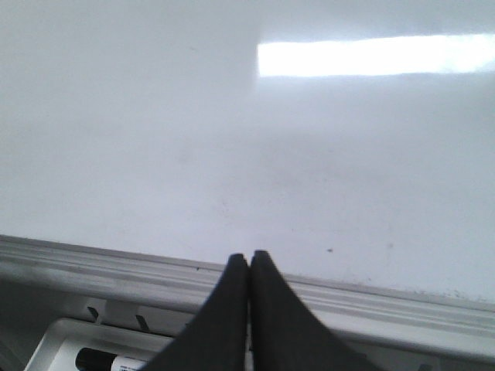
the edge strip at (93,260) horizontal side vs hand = left
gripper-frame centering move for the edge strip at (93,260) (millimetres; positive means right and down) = (-77, 33)
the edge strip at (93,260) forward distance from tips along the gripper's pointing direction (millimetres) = 65
